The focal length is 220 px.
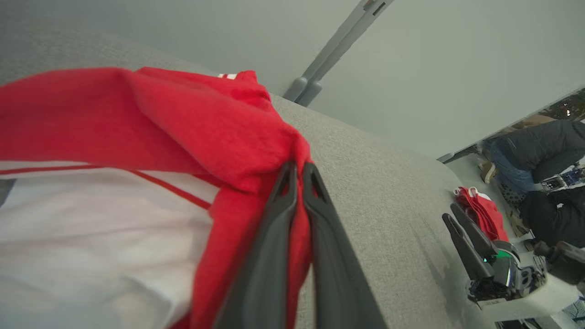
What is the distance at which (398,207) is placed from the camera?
1.000ft

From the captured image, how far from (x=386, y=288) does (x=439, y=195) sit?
296mm

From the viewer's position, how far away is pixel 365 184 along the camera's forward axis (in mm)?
285

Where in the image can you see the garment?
(173,119)

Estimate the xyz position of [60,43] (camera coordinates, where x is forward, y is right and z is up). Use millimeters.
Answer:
(153, -171, 84)

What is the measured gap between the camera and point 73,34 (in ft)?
0.538

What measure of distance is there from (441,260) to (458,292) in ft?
0.150

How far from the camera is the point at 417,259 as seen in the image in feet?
0.885

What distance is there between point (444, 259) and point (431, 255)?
41 mm

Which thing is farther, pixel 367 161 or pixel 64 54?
pixel 367 161

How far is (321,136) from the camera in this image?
288 millimetres

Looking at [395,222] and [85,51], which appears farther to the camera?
[395,222]

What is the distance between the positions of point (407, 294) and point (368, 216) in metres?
0.088

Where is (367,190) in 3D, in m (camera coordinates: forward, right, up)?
(0.281, 0.095, -0.043)

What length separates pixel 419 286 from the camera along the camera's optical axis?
0.810 feet

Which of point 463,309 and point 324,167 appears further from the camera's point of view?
point 463,309

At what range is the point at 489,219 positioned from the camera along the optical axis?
15.84 inches

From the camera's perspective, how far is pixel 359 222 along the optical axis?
0.240 meters
